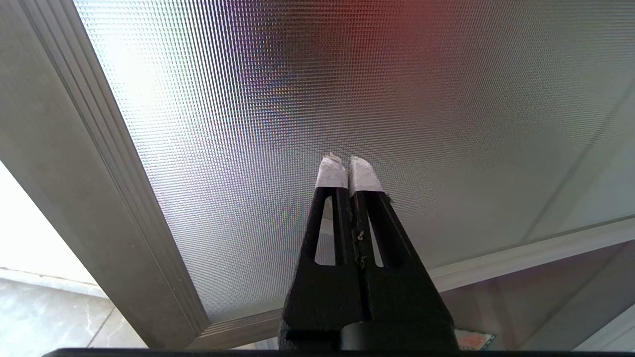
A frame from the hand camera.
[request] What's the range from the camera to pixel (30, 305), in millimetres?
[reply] Roughly 1184 mm from the viewpoint.
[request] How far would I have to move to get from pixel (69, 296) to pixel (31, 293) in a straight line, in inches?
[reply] My estimate is 5.6 in.
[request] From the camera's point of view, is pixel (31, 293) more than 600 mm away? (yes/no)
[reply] yes
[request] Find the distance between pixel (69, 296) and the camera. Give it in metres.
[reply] Depth: 1.209 m.
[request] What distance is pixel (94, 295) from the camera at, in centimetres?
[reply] Approximately 121.3 cm.
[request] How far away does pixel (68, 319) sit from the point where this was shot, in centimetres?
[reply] About 114.9 cm.
